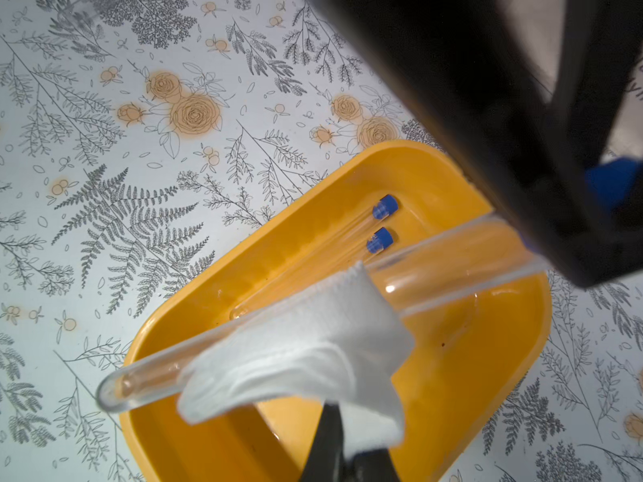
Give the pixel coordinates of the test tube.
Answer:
(447,271)

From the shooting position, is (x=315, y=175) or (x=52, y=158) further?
(x=52, y=158)

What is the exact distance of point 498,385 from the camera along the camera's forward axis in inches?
7.27

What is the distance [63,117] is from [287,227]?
0.29 metres

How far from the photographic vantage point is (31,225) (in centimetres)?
29.7

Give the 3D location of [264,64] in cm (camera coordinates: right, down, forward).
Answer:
(-6.8, -20.2, 34.1)

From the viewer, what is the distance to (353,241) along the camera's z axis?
0.26 metres

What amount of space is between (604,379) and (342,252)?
274 millimetres

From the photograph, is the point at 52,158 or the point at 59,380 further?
the point at 52,158

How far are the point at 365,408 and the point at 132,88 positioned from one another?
1.323 feet

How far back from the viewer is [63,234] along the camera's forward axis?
0.29 meters

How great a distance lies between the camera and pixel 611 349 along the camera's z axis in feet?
0.78

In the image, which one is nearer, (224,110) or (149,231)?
(149,231)

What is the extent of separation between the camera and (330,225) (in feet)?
0.86

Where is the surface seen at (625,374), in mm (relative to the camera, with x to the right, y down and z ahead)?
(289, 119, 231)

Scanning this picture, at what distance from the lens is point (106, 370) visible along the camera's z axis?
25.4cm

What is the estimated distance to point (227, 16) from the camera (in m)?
0.37

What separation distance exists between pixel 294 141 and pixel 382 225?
5.23 inches

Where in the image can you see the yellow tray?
(509, 358)
